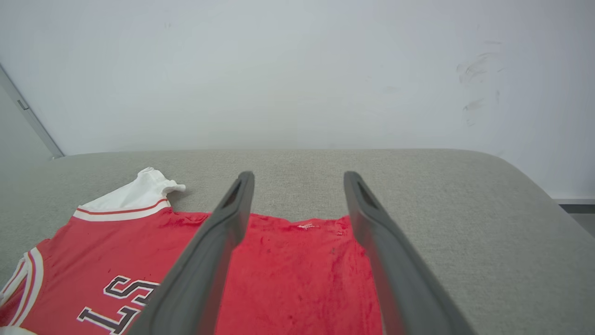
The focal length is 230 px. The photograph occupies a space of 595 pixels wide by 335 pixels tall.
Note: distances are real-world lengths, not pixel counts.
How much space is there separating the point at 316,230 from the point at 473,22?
0.554 meters

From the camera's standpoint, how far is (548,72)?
1.606ft

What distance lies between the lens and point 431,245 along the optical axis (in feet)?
0.853

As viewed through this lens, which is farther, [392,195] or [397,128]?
[397,128]

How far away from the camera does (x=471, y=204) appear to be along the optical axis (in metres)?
0.310

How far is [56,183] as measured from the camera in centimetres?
44.9

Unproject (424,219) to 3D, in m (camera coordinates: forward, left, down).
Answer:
(0.292, -0.166, 0.070)

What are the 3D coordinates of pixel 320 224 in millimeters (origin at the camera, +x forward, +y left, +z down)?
(285, -31, 73)

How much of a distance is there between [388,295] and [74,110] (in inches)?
42.01

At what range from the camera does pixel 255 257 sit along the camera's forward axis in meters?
0.255

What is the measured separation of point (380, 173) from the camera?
1.256ft

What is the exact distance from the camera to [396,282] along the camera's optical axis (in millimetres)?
63

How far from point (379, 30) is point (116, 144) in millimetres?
919

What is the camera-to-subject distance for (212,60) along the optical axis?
591 millimetres

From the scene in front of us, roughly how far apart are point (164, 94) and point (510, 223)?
0.814 metres

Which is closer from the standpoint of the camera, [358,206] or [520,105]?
[358,206]

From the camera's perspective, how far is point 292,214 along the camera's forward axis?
1.026 ft

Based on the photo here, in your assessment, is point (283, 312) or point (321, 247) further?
point (321, 247)

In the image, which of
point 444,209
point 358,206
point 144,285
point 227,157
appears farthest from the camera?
point 227,157

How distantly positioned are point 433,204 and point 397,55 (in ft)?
1.241

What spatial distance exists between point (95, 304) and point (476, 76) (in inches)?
30.93

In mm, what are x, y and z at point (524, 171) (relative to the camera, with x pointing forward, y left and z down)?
(626, -652, 18)

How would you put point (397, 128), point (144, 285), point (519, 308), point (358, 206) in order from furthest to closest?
point (397, 128), point (144, 285), point (519, 308), point (358, 206)
